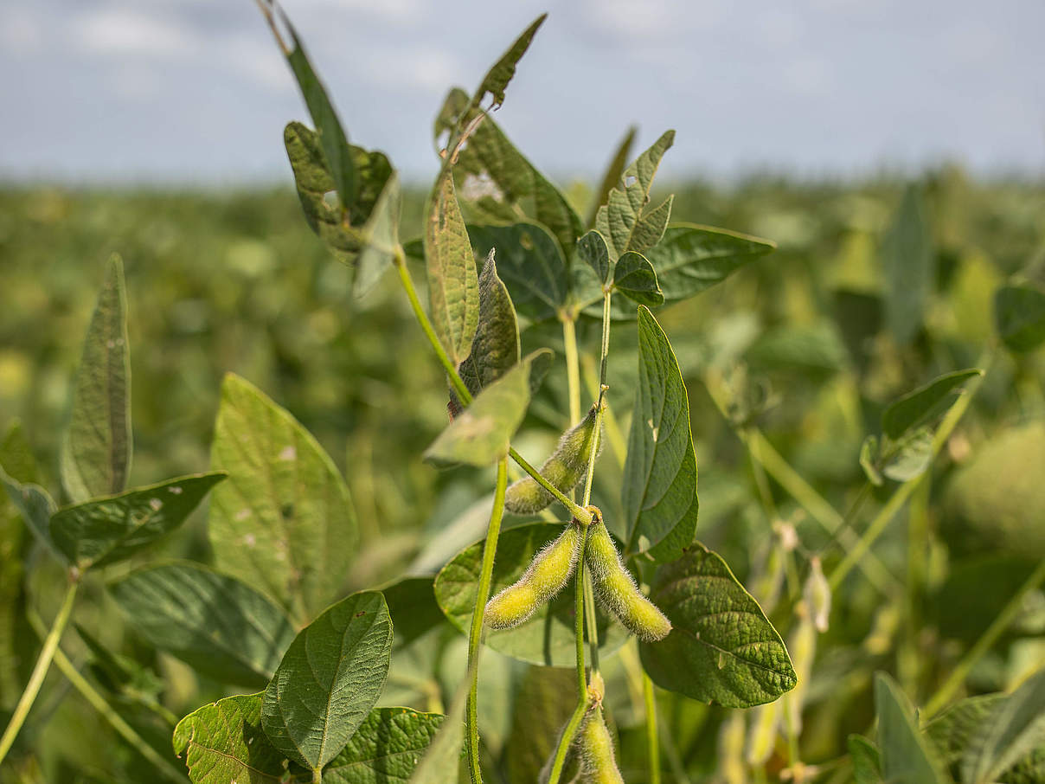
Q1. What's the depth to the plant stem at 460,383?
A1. 0.400m

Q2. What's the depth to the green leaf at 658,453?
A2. 0.437m

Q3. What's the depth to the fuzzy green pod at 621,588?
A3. 0.401m

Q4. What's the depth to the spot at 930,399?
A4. 0.505m

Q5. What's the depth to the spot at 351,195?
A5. 0.468m

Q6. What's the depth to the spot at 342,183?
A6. 0.461m

